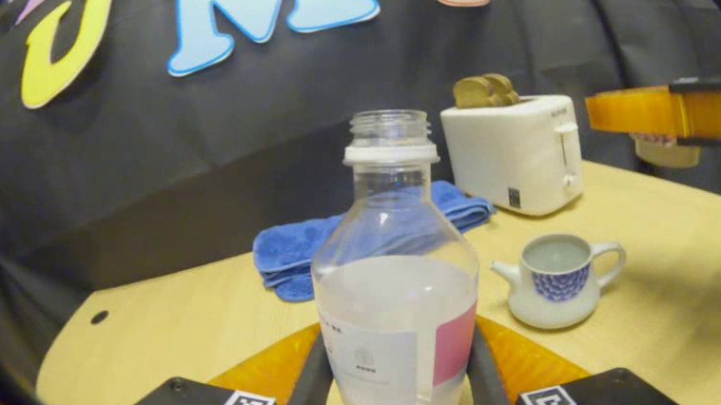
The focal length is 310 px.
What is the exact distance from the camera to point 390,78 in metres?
0.46

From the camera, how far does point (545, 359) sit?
0.08 m

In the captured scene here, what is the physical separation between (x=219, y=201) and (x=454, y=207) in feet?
1.24

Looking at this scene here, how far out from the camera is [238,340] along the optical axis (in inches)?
11.90

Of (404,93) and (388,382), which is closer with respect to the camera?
(388,382)

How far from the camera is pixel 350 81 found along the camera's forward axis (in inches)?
17.79

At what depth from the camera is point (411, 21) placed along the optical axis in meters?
0.45

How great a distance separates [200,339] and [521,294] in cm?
36.8

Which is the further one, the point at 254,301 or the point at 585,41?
the point at 585,41

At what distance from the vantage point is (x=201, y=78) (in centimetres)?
41.0

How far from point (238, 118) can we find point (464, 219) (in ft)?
1.27

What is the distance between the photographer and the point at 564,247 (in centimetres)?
21.0

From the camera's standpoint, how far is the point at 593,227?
1.035 ft

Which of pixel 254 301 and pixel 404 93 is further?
pixel 404 93

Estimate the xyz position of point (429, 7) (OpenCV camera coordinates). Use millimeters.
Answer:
(116, -407, 439)

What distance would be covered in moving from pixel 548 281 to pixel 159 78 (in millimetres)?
609

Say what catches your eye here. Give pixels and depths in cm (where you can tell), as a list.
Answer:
- water bottle (395, 287)
- teapot (559, 279): 17.8 cm
- wooden table (694, 316)

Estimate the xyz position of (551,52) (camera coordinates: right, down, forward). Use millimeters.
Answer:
(393, -359, 472)
